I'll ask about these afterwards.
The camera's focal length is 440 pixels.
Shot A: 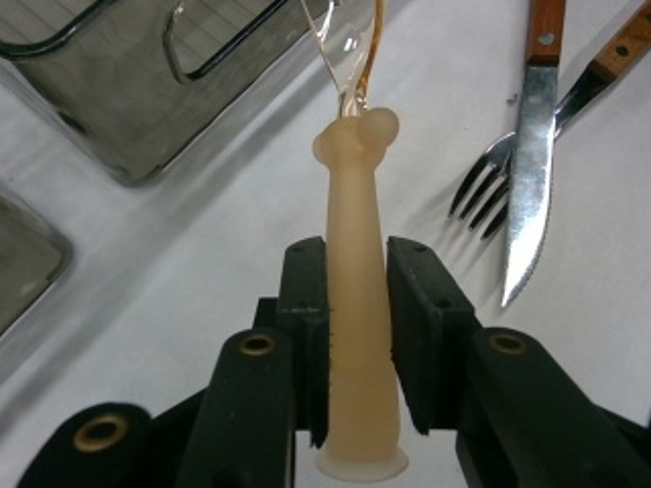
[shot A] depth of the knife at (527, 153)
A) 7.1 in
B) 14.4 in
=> A
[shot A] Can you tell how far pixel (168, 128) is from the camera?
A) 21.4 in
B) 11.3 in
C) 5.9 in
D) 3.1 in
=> C
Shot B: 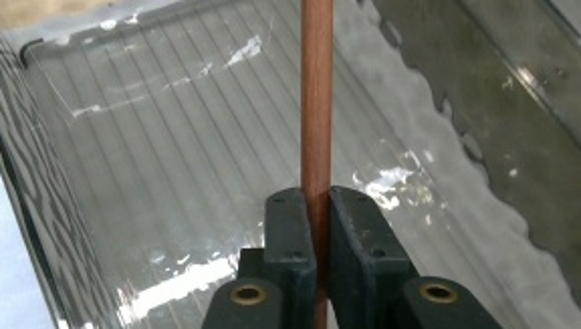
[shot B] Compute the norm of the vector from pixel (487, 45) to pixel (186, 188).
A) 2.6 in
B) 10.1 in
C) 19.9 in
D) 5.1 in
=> D
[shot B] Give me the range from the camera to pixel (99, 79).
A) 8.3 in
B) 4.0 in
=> A
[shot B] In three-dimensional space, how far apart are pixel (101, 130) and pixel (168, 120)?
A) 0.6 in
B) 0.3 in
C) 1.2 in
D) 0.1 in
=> C
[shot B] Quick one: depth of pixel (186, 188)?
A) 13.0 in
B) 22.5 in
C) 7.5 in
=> C
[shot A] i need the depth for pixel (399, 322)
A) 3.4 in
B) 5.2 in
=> A
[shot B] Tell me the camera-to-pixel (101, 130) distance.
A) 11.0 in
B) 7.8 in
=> B
